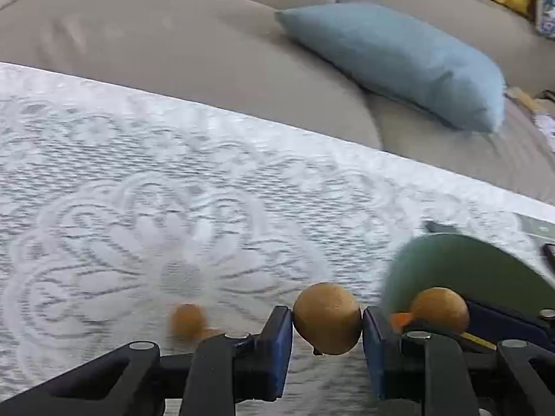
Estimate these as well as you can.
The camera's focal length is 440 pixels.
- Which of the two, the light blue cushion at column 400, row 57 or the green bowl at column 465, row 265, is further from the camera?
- the light blue cushion
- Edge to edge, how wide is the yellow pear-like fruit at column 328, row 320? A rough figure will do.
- 26 mm
